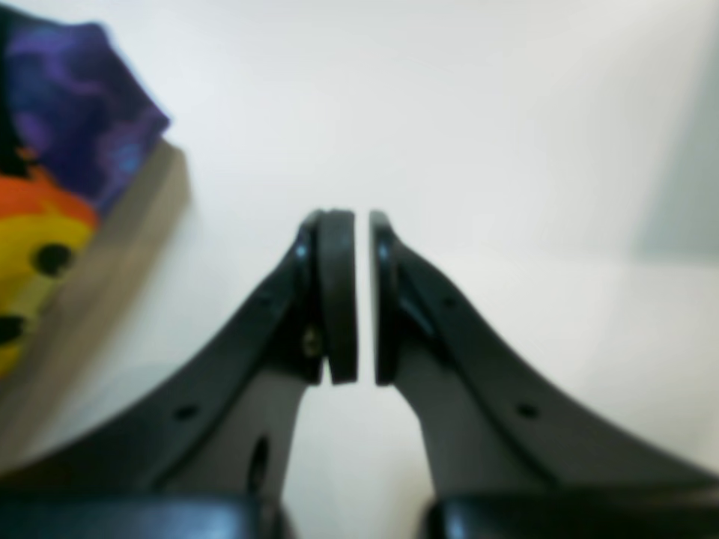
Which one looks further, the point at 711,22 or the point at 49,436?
the point at 711,22

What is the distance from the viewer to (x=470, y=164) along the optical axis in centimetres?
24.5

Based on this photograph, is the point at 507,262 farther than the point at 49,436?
Yes

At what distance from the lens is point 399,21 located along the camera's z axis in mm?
256

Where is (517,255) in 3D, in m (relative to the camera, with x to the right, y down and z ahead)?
(0.092, -0.008, 0.239)

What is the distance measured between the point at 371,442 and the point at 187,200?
0.497 feet

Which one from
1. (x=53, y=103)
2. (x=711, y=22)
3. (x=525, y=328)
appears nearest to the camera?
(x=53, y=103)

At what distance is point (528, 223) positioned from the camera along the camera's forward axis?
24.5 cm

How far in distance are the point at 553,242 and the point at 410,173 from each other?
0.096 metres

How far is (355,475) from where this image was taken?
198 mm

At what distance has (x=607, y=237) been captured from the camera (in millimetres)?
255

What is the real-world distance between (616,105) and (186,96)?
0.899 ft

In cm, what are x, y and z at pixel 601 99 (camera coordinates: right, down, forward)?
(16.4, -11.5, 27.6)

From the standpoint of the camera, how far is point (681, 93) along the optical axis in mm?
292

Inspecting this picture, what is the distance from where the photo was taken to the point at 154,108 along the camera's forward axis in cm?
18.8

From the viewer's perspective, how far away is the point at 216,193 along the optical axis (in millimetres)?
210

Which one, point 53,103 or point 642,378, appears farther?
point 642,378

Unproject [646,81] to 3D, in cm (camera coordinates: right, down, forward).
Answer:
(20.3, -13.3, 28.8)

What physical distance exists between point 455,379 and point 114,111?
0.184 metres

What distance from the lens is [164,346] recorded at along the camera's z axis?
0.628 ft

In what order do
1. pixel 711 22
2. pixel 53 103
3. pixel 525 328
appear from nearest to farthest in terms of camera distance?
pixel 53 103, pixel 525 328, pixel 711 22

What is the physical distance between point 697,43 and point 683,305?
0.206 m

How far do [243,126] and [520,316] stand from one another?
185 millimetres
